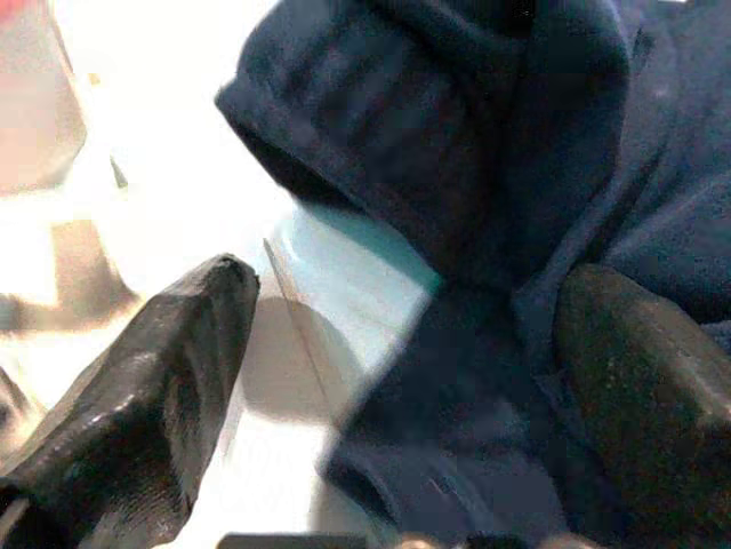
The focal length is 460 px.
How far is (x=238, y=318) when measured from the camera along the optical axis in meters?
0.087

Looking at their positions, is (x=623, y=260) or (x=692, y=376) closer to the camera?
(x=692, y=376)

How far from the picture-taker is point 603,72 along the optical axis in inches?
3.27

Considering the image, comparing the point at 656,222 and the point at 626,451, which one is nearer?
the point at 626,451

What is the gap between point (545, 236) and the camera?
102mm

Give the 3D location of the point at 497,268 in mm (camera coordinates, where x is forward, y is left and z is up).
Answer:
(108, -31, 0)

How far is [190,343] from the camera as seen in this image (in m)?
0.066

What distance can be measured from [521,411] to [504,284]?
0.092 feet

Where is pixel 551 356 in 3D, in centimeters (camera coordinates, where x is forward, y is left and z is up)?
(9.2, -3.7, -1.7)

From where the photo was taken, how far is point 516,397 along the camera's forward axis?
9.8 cm

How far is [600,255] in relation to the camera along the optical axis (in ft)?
0.317

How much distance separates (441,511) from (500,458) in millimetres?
17

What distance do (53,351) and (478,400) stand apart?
0.899 metres

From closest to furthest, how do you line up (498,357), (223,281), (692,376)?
(692,376) < (223,281) < (498,357)

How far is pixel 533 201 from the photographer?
0.330ft

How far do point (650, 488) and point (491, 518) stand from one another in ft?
0.092

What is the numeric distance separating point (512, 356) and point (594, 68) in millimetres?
59

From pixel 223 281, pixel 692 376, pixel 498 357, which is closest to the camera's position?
pixel 692 376

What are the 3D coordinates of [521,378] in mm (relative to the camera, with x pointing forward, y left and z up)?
(99, -34, -23)

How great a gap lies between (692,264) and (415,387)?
60 mm

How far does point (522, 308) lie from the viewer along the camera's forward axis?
9.8cm

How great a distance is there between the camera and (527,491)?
0.087 metres

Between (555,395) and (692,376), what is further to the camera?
(555,395)
